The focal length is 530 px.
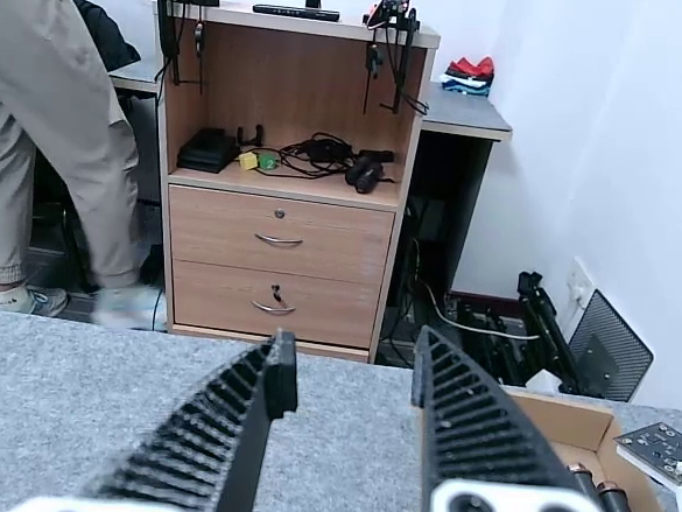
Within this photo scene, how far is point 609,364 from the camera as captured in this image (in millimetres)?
1193

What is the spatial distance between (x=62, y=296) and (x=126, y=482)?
60.94 inches

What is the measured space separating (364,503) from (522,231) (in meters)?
1.35

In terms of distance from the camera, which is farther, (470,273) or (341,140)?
(470,273)

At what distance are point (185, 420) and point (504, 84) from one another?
160.2 centimetres

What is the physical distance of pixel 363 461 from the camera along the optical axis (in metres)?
0.41

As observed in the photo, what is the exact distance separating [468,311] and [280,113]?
805 millimetres

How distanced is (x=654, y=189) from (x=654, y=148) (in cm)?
8.9

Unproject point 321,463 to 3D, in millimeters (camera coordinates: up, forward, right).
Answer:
(-158, 405, -15)

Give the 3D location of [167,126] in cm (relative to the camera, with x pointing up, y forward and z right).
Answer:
(27.4, 110.8, -36.8)

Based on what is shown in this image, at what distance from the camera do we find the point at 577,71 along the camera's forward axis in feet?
4.47

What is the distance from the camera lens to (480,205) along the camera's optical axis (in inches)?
61.29

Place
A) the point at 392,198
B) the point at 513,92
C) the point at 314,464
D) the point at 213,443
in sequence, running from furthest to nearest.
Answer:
the point at 513,92 > the point at 392,198 > the point at 314,464 > the point at 213,443

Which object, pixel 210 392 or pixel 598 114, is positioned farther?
pixel 598 114

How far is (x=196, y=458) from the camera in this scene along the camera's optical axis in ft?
0.28

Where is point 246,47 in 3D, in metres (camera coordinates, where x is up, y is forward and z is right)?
(0.482, 1.214, -0.218)

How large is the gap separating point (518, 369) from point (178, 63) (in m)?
1.10

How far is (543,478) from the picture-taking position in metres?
0.08

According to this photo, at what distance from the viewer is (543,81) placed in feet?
4.68

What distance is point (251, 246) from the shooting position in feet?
3.95

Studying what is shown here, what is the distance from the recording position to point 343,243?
1.19 meters

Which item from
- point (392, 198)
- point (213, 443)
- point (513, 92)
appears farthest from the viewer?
point (513, 92)

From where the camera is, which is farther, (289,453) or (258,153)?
(258,153)
